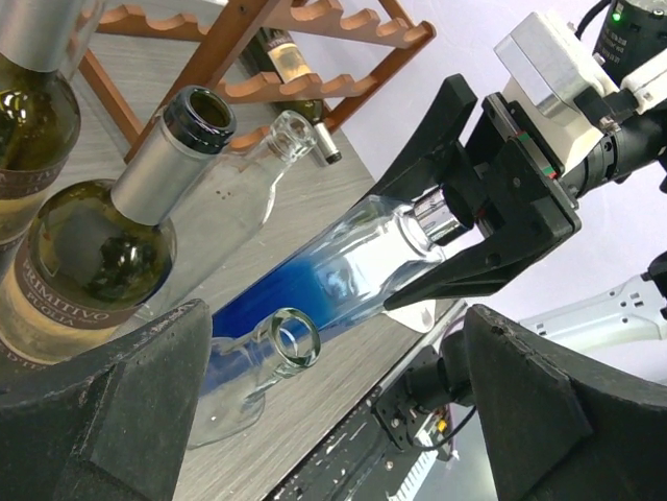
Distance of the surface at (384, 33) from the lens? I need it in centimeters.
The surface at (384, 33) sits about 59 cm away.
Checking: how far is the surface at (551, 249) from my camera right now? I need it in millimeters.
The camera is 232 mm from the surface at (551, 249).
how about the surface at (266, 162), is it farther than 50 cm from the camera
No
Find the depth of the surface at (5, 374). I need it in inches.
About 12 in from the camera.
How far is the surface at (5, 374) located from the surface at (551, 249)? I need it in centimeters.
34 cm or so.
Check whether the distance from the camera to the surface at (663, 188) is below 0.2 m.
No
